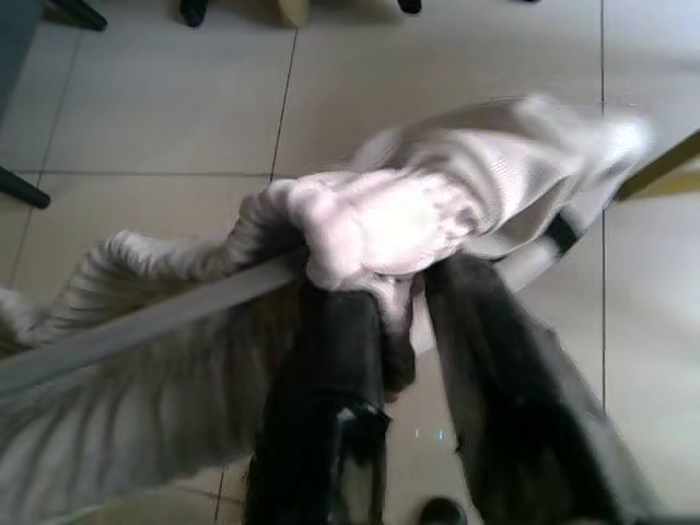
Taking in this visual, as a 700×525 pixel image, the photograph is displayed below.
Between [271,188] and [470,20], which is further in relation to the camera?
[470,20]

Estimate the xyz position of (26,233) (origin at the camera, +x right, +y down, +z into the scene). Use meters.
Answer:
(-0.628, -0.045, 0.858)

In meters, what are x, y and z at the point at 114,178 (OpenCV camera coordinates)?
(-0.446, -0.147, 0.836)

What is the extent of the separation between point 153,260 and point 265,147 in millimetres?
720

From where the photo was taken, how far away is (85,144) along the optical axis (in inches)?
33.93

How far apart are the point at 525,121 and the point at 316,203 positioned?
0.066m

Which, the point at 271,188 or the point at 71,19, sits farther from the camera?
the point at 71,19

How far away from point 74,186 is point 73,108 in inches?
6.46

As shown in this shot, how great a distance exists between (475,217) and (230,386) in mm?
67

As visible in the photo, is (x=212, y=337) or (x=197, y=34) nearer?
(x=212, y=337)

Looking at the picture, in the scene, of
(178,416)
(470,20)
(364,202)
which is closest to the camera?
(364,202)

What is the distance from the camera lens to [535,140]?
0.350ft

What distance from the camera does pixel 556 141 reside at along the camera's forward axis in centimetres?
10.8

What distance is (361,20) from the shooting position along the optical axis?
818mm

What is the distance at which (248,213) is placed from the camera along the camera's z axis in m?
0.087

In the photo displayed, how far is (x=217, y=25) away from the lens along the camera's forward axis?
0.853 meters

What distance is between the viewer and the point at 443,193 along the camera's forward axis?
88mm

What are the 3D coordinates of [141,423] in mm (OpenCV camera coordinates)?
(-49, 39, 103)

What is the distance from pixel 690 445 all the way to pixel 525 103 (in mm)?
668

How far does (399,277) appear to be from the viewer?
8.2cm

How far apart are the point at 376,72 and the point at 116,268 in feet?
2.530

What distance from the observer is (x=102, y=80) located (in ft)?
2.888

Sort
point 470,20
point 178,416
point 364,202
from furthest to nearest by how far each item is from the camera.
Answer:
point 470,20 → point 178,416 → point 364,202
